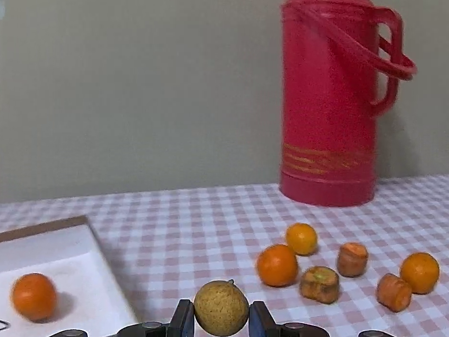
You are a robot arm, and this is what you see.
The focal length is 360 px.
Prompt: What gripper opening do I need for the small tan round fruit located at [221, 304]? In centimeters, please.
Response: The small tan round fruit located at [221, 304] is roughly 2.2 cm across.

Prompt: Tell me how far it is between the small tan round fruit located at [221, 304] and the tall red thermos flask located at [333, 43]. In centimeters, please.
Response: The 3D distance between the small tan round fruit located at [221, 304] and the tall red thermos flask located at [333, 43] comes to 40.4 cm.

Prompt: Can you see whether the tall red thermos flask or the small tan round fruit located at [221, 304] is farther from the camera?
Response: Between the tall red thermos flask and the small tan round fruit located at [221, 304], the object deeper in the scene is the tall red thermos flask.

